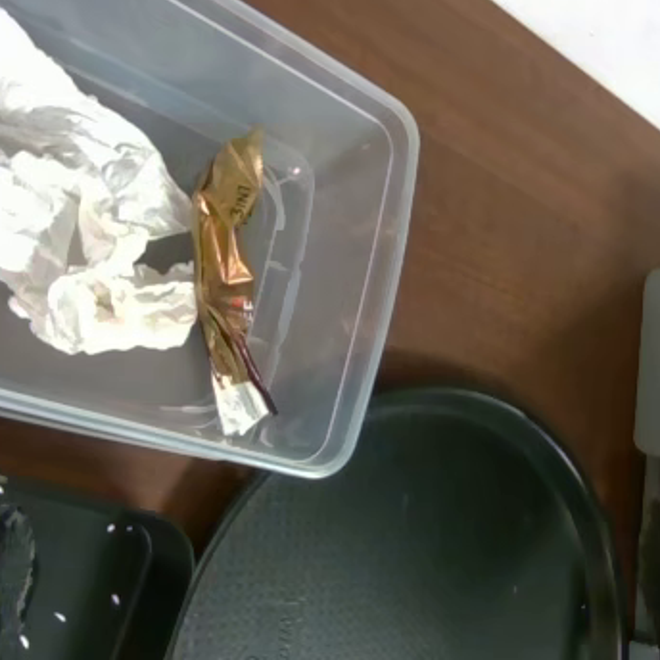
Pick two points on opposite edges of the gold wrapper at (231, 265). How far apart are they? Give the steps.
Actual size: about 15.1 cm
Edges: (226, 146), (238, 431)
Size in the image = sqrt((238 - 226)^2 + (431 - 146)^2) = 285 px
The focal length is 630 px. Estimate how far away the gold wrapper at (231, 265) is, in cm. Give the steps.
Distance = focal length * actual size / size in the image = 630 * 15.1 / 285 = 33.4 cm
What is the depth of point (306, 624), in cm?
36.0
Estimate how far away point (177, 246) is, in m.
0.341
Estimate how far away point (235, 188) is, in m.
0.329
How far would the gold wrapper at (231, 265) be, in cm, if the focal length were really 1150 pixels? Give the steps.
Distance = focal length * actual size / size in the image = 1150 * 15.1 / 285 = 60.9 cm
